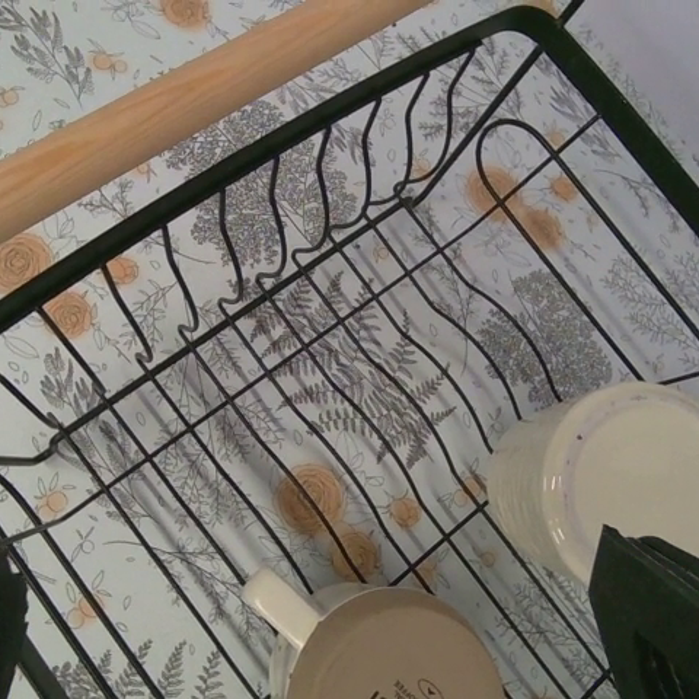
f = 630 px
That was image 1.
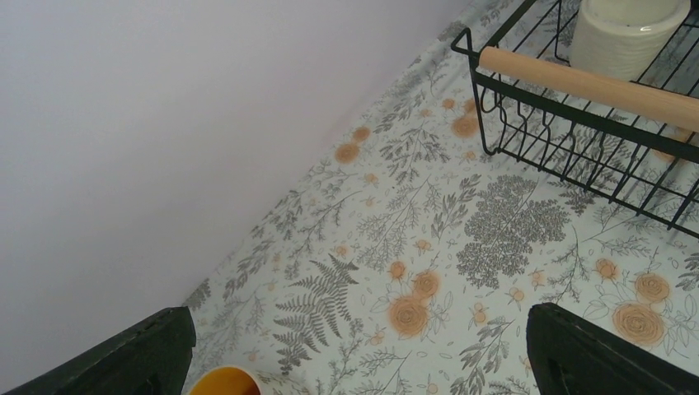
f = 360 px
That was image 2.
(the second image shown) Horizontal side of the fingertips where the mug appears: left
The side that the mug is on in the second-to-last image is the right.
